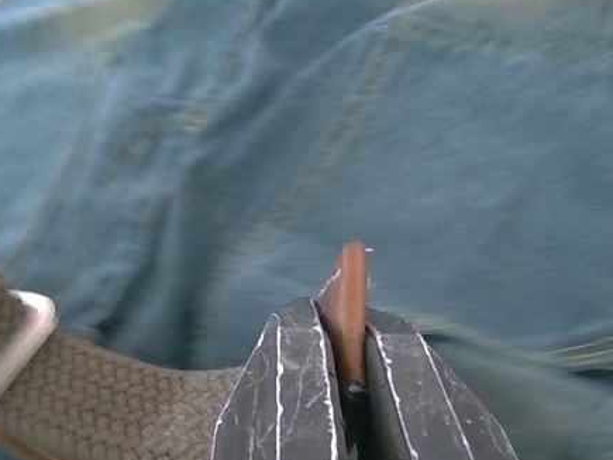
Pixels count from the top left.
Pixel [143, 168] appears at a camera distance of 244 mm.
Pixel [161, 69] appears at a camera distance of 286 mm.
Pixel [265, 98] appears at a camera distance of 250 mm.
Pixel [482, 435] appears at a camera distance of 65 mm.
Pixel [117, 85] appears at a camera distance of 291 mm.
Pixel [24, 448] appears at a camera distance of 126 mm.
